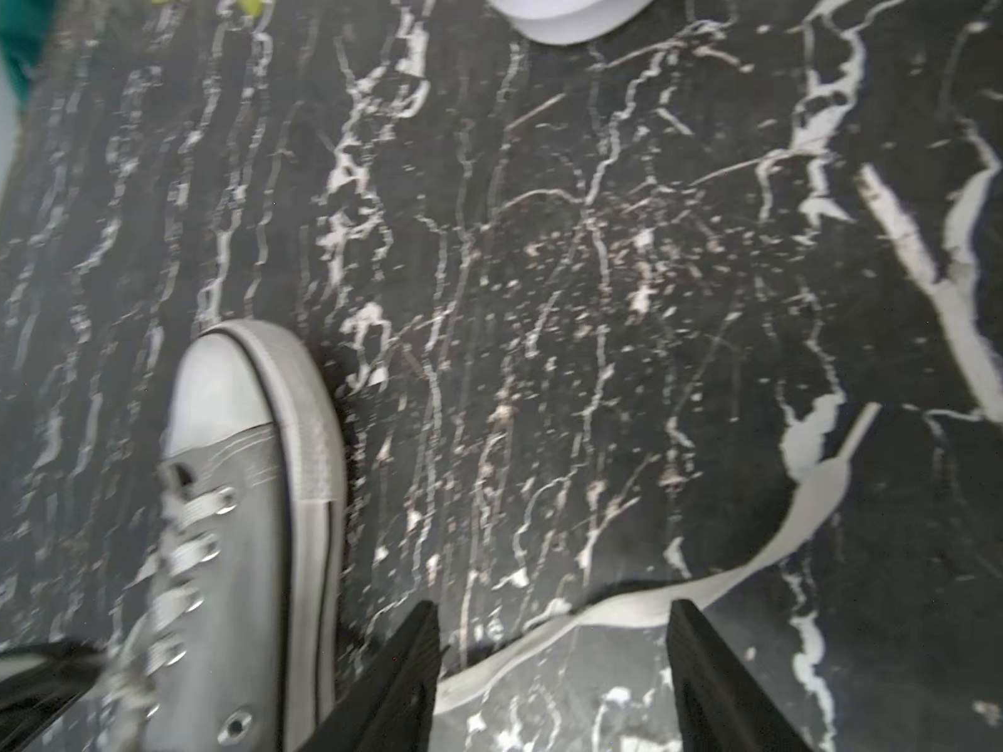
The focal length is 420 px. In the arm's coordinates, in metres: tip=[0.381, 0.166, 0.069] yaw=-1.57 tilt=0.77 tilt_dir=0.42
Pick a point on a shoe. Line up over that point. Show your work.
Shoe: at (232, 685)
Going straight down, the gripper lands at: (630, 575)
Offset right in the picture ≈ -0.137 m
Offset up in the picture ≈ -0.038 m
Picture right, in the arm's axes = (cos(yaw), sin(yaw)) = (cos(-1.57), sin(-1.57)) = (0.001, -1.000)
Picture up, in the arm's axes = (-sin(yaw), cos(yaw)) = (1.000, 0.001)
Move = offset right × picture right + offset up × picture up = -0.137 × (0.001, -1.000) + (-0.038) × (1.000, 0.001) = (-0.038, 0.137) m
Target = tip + move = (0.381, 0.166) + (-0.038, 0.137) = (0.343, 0.303) m
Length of the move = √((-0.038)² + 0.137²) = 0.142 m
Lined up before the move (within 0.02 m)? 0.142 ≥ 0.02, so no
